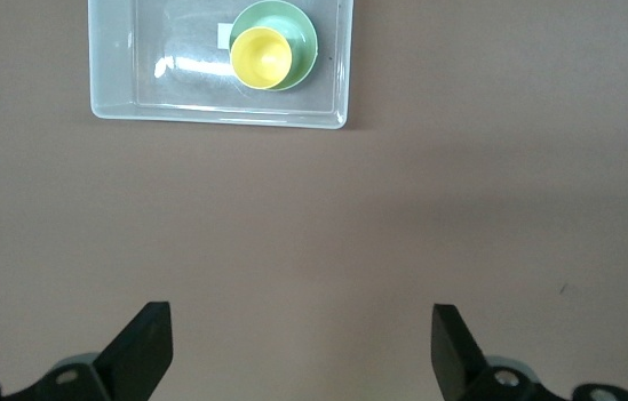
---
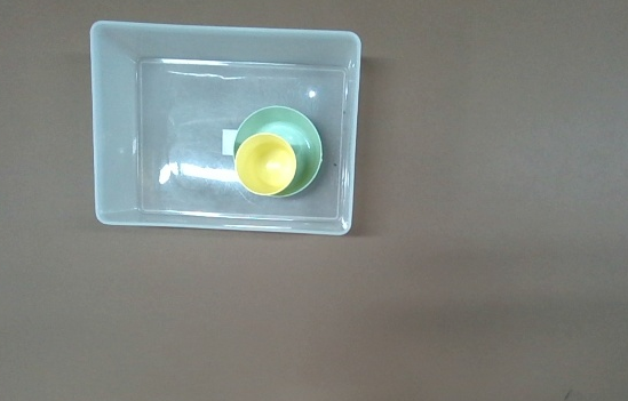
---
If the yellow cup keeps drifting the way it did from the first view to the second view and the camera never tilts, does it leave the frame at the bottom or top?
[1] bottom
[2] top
1
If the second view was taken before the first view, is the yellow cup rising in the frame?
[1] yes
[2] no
1
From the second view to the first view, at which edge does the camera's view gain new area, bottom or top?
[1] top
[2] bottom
2
